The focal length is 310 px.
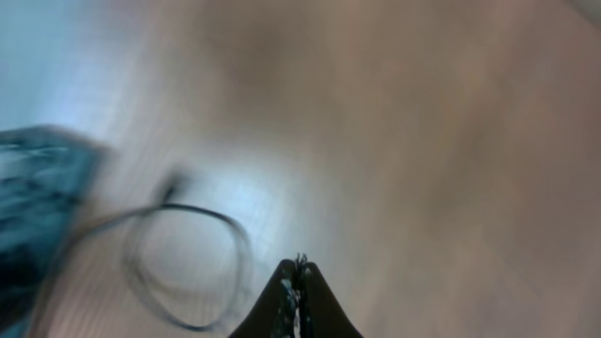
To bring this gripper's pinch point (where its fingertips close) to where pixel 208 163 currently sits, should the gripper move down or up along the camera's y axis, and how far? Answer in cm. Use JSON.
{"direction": "up", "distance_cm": 4.0}

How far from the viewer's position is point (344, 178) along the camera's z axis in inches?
14.36

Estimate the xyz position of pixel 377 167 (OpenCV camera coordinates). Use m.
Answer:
(0.092, -0.002, 0.372)

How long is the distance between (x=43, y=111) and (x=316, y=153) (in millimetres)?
272

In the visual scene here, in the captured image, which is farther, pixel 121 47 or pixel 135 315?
pixel 135 315

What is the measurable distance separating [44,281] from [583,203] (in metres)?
0.700

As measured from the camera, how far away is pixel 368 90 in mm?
354

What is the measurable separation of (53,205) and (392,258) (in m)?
0.376

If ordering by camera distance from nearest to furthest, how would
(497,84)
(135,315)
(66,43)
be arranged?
1. (66,43)
2. (135,315)
3. (497,84)

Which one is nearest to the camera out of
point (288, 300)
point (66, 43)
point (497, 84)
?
point (288, 300)

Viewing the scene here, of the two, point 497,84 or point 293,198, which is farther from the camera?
point 497,84

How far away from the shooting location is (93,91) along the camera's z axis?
0.291 m

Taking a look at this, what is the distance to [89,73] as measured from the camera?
28.8cm

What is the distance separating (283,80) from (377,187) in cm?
17.0

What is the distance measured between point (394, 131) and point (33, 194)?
0.373 m

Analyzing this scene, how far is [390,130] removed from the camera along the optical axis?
1.208 feet

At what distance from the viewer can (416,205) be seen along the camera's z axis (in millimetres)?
394

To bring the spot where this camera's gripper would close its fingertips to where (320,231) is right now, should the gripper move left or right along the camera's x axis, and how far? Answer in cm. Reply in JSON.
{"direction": "right", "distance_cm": 2.4}

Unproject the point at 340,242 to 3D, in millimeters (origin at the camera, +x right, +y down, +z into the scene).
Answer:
(48, 91, 378)

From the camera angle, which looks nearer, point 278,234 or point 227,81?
point 227,81

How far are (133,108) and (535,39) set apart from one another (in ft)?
1.620

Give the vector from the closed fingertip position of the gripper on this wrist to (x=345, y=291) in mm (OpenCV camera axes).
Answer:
(57, 123, 296)

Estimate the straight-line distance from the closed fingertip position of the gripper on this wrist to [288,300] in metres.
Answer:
0.024

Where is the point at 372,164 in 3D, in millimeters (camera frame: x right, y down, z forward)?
(86, -6, 370)

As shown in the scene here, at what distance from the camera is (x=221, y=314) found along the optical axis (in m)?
0.359

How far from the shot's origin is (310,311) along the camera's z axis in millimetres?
64

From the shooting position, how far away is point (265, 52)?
32.1 centimetres
